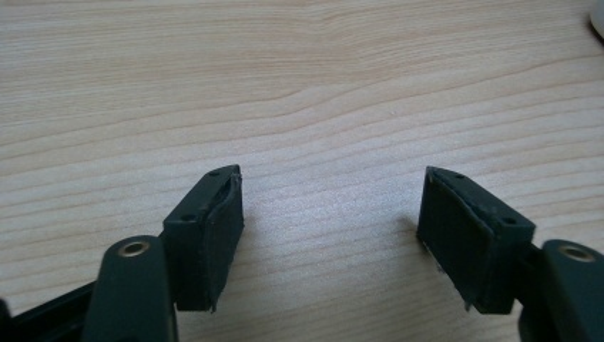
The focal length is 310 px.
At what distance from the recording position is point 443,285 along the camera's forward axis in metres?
0.097

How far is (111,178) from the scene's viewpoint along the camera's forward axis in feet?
0.379

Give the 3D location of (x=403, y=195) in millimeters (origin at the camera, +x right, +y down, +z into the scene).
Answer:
(37, 9, 112)

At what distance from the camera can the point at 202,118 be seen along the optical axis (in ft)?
0.425

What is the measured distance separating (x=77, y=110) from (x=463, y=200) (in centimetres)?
15.0

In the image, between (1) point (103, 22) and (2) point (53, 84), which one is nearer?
(2) point (53, 84)

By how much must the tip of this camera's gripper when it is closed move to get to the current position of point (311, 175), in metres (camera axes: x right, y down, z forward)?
(-0.006, -0.006, 0.003)

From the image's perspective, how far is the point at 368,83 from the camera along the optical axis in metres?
0.140

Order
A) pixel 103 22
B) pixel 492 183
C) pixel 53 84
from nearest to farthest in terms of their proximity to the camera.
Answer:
pixel 492 183 → pixel 53 84 → pixel 103 22

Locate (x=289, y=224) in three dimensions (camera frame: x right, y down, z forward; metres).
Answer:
(-0.004, 0.018, 0.107)

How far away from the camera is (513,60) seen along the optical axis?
0.148 m

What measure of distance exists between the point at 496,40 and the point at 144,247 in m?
0.180

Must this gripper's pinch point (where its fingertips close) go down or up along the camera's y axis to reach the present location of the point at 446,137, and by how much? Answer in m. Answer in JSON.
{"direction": "up", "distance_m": 0.021}

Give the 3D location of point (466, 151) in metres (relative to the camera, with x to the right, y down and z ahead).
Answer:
(0.065, -0.008, 0.122)

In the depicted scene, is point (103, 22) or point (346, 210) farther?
point (103, 22)

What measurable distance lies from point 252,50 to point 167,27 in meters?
0.049

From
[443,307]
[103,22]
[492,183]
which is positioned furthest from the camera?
[103,22]

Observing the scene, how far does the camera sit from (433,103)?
134 millimetres

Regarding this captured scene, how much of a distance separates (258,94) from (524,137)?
112 mm

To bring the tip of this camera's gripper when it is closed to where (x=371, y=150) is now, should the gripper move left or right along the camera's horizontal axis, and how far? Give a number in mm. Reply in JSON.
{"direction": "right", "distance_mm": 18}

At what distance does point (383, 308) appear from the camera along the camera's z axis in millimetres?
94

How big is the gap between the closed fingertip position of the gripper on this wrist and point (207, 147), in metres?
0.051

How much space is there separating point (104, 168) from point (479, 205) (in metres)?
0.125

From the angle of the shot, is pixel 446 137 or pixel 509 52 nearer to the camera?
pixel 446 137

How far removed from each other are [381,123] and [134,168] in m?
0.099

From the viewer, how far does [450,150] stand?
0.122 meters

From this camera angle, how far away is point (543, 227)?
0.348ft
